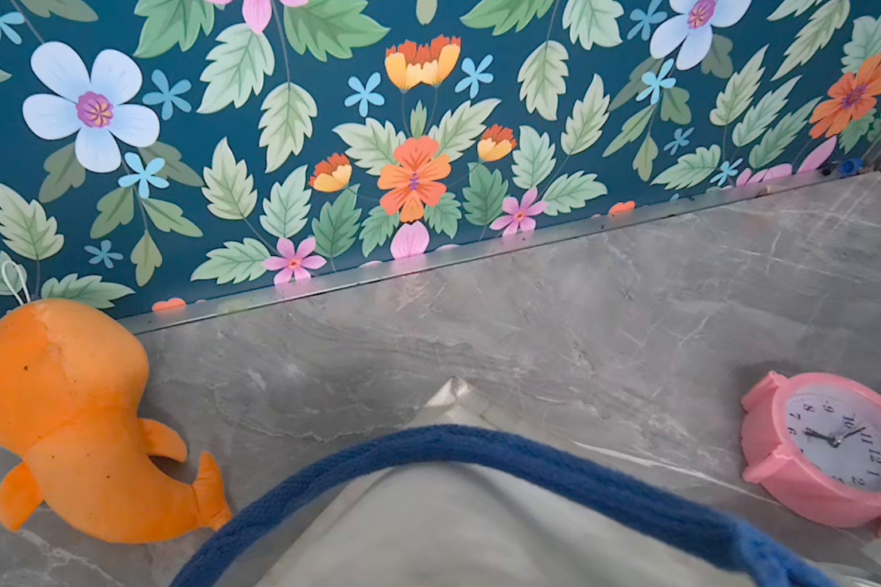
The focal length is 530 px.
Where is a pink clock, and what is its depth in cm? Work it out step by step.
Location: (835, 454)
Edges: (824, 524), (852, 380)
Apparent size = √((852 - 824)² + (524 - 380)²) = 147 px
Physical size ≈ 11.2 cm
Distance from the camera = focal length × physical size / apparent size = 530 × 11.2 / 147 = 40.4 cm
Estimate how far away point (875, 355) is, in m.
0.49
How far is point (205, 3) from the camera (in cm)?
35.9
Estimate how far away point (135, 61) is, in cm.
37.3
